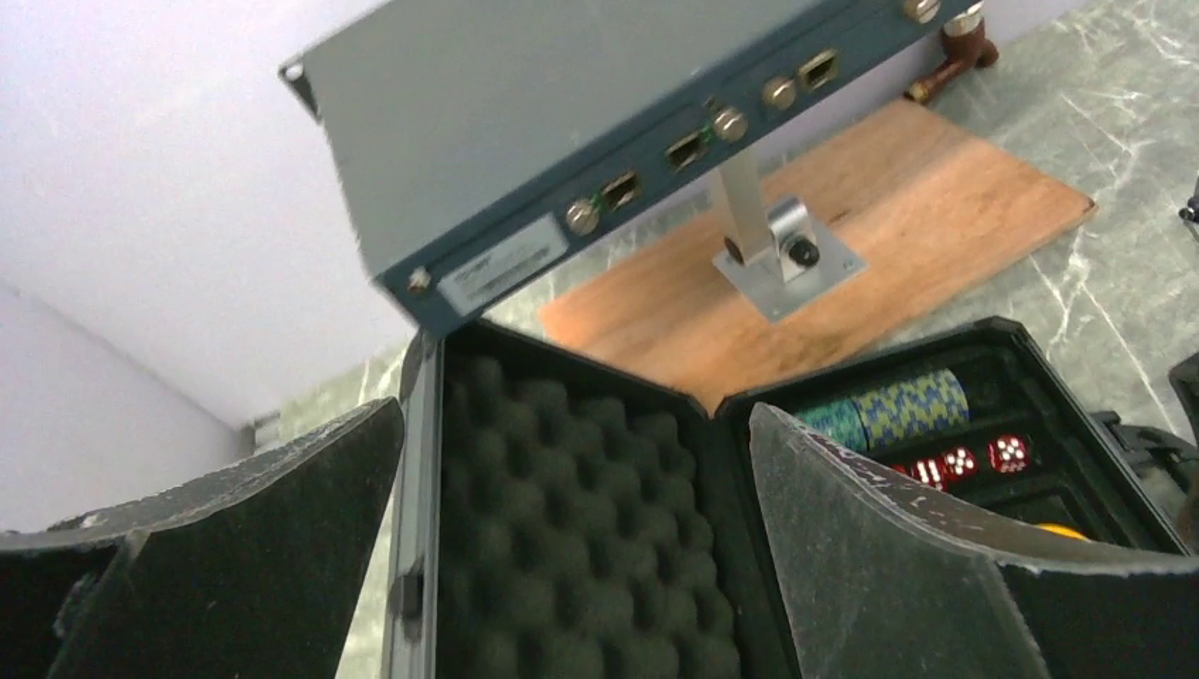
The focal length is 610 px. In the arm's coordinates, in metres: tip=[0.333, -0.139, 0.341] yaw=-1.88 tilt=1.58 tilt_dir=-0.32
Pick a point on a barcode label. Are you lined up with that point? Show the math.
Barcode label: pixel (513, 260)
Going straight down, the gripper lands at: (728, 657)
Error right in the image ≈ -0.038 m
Error up in the image ≈ 0.096 m
Image right, in the arm's axes = (cos(yaw), sin(yaw)) = (cos(-1.88), sin(-1.88)) = (-0.304, -0.953)
Image up, in the arm's axes = (-sin(yaw), cos(yaw)) = (0.953, -0.304)
Move = error right * image right + error up * image up = -0.038 * (-0.304, -0.953) + 0.096 * (0.953, -0.304) = (0.103, 0.007) m
Goal = tip + move = (0.333, -0.139) + (0.103, 0.007) = (0.436, -0.132) m
Distance to move = sqrt(0.103^2 + 0.007^2) = 0.103 m
Lined up (within 0.02 m)? 0.103 >= 0.02, so no
